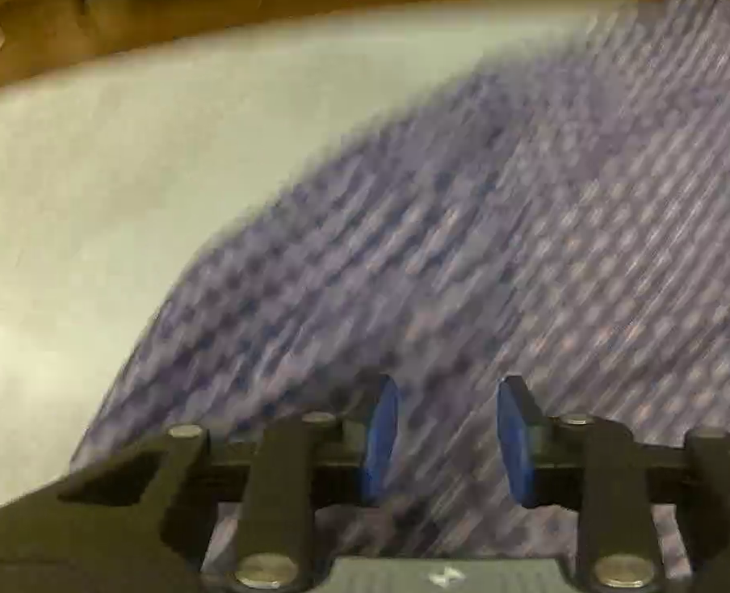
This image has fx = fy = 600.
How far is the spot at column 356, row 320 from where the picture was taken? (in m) Roughly 0.194 m from the viewpoint.
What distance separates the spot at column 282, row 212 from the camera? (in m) 0.223 m from the camera.
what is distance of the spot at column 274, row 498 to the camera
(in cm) I'd estimate 8.1 cm.
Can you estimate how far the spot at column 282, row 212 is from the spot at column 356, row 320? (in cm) Roughly 5.6 cm.
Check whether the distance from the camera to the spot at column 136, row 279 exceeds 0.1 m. Yes
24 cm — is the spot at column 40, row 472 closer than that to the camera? Yes
